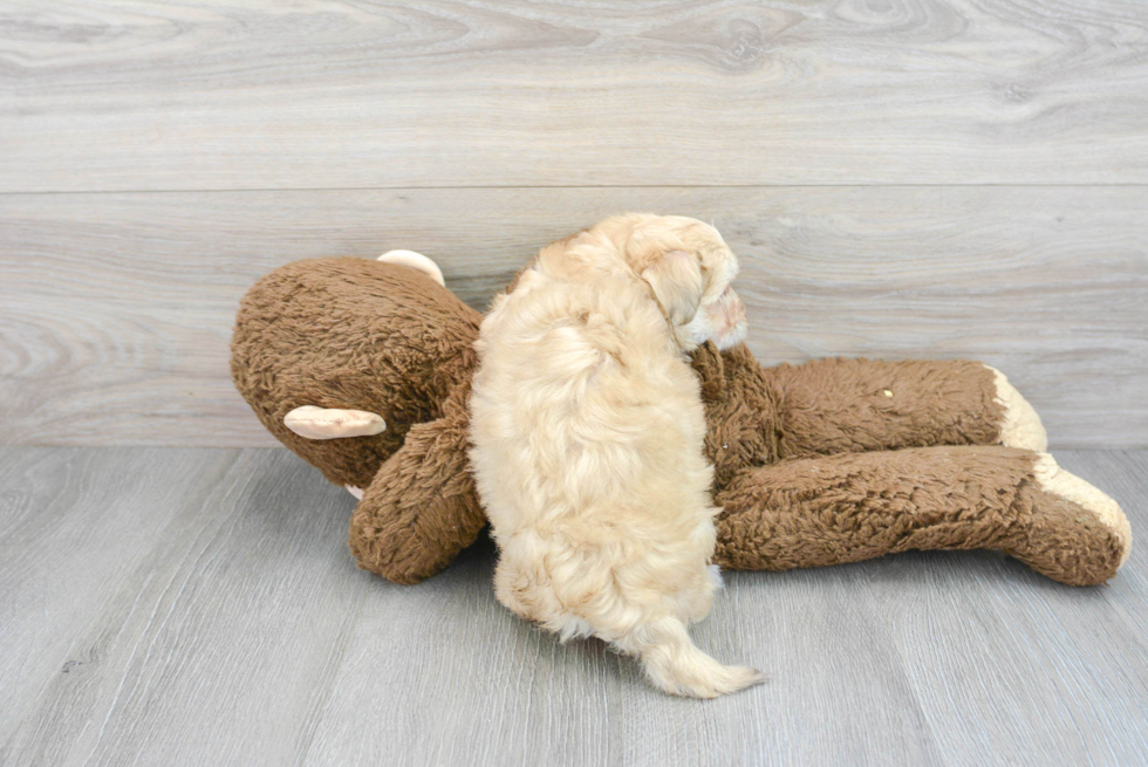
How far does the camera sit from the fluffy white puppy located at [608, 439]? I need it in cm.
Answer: 53.6 cm.
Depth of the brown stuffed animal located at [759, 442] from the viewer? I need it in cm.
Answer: 65.1 cm.
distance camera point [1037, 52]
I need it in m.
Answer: 0.653 m.
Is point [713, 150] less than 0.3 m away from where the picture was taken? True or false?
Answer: False.
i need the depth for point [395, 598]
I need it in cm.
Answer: 62.2 cm.
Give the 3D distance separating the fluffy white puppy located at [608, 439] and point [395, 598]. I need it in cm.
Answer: 18.2 cm.
